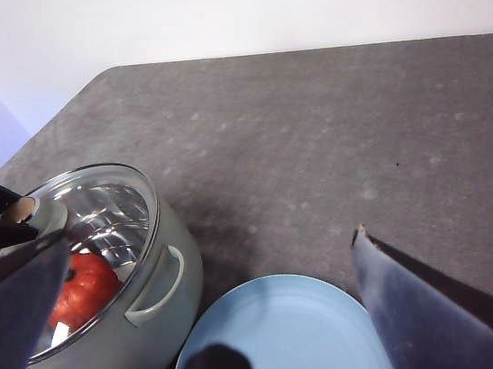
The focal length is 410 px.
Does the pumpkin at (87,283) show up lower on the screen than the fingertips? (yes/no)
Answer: yes
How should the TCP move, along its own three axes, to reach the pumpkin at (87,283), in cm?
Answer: 12.4 cm to the left, 19.2 cm down, 22.4 cm forward
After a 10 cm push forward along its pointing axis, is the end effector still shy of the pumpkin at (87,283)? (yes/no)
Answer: yes
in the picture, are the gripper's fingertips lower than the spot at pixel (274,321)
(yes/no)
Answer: no
